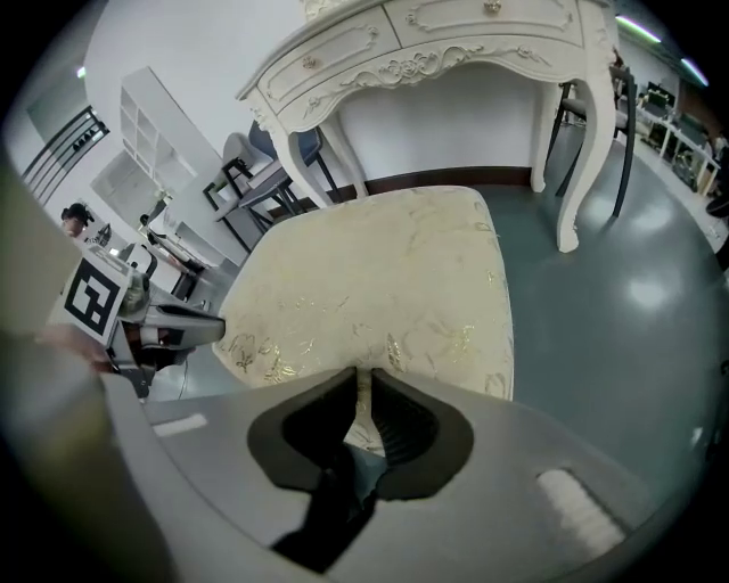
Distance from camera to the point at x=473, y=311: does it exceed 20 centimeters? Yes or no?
No
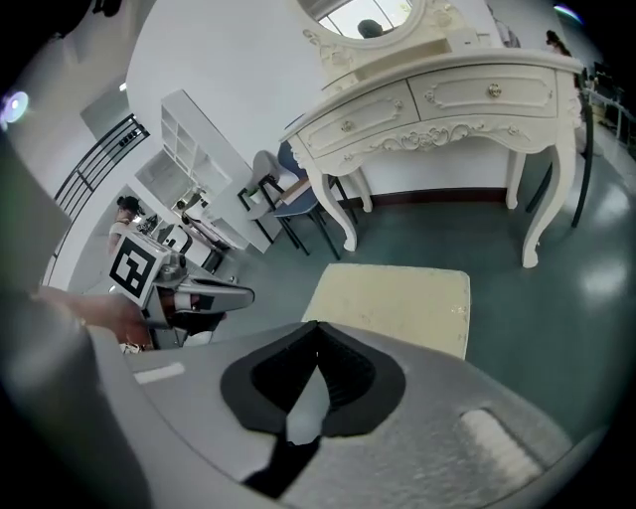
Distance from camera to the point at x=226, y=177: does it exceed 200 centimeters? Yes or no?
No
